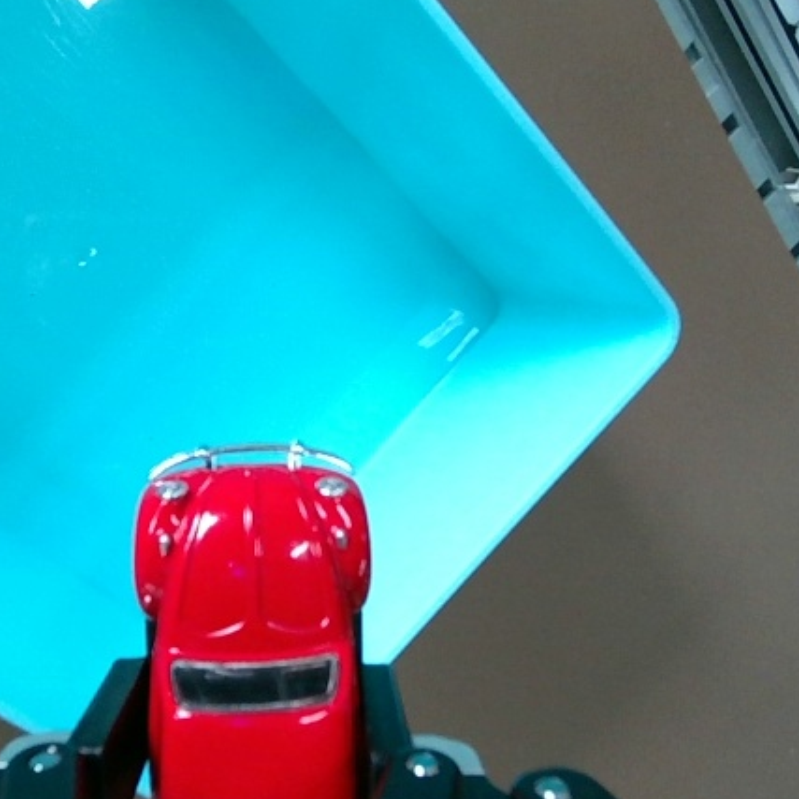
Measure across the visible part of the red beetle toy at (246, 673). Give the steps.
Actual size ≈ 3.9 cm
Endpoints: (148, 673), (360, 673)
Apparent size = 360 - 148 = 212 px
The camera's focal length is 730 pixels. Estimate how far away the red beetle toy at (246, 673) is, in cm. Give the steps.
Distance from the camera = focal length * actual size / apparent size = 730 * 3.9 / 212 = 13.4 cm
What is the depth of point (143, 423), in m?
0.309
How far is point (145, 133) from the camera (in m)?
0.280
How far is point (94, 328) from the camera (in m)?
0.294
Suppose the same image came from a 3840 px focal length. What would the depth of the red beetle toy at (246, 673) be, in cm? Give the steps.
Distance from the camera = focal length * actual size / apparent size = 3840 * 3.9 / 212 = 70.6 cm
